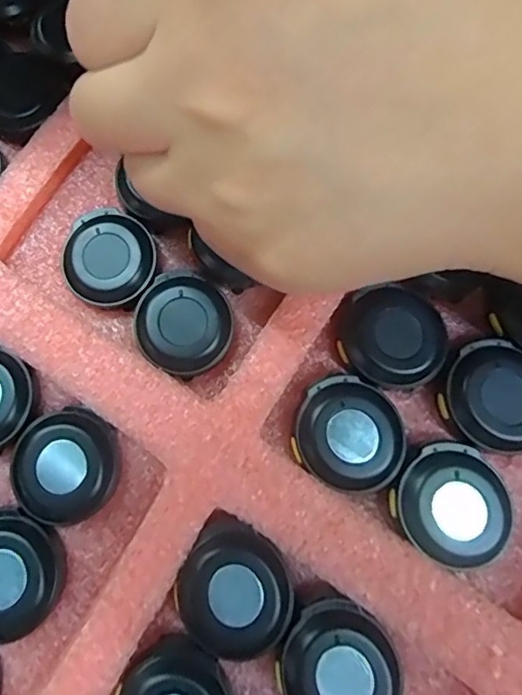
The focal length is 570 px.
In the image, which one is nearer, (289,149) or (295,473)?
(289,149)

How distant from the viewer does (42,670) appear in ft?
0.526

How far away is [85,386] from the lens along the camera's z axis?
0.532 feet

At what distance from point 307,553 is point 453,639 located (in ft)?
0.127

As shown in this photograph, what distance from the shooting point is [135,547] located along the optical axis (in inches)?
6.24

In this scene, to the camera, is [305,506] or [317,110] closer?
[317,110]

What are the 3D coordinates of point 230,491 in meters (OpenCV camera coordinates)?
(-0.010, 0.037, 0.163)

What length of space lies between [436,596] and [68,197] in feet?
0.504

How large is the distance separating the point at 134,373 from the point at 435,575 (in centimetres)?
9.3

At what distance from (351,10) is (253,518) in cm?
12.5

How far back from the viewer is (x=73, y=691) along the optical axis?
0.497 feet

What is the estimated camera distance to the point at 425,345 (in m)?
0.172

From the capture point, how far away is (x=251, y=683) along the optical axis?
16.7cm

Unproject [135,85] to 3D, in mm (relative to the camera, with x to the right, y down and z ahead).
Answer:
(-25, -53, 104)

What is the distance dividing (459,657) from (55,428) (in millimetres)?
116

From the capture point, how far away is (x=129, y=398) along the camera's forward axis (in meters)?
0.163

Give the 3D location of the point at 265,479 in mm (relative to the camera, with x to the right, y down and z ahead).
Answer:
(0, 33, 164)

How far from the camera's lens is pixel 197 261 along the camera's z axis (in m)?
0.178

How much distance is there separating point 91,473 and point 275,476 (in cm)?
5.0

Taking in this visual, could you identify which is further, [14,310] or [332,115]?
[14,310]

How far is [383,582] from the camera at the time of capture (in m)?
0.163
